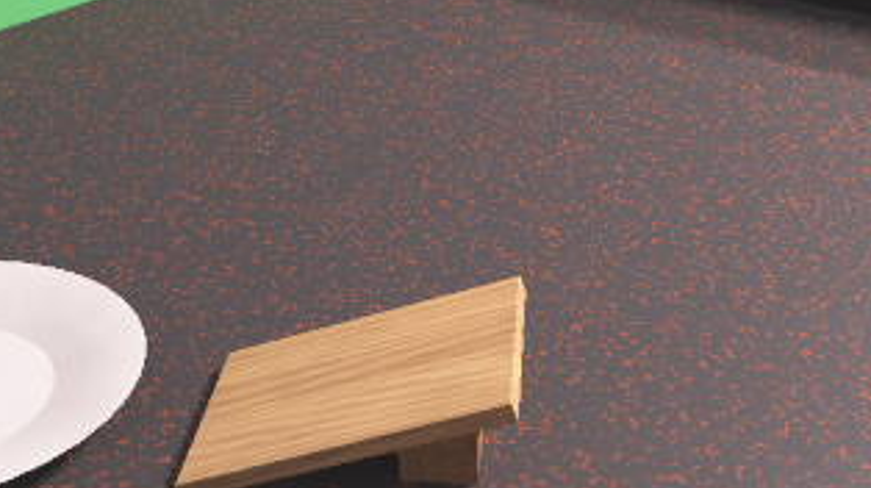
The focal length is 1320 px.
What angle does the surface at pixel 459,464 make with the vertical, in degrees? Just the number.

0

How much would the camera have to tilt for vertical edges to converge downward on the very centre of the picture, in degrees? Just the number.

62

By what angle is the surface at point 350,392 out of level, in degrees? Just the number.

20

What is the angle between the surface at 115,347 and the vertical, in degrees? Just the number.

72

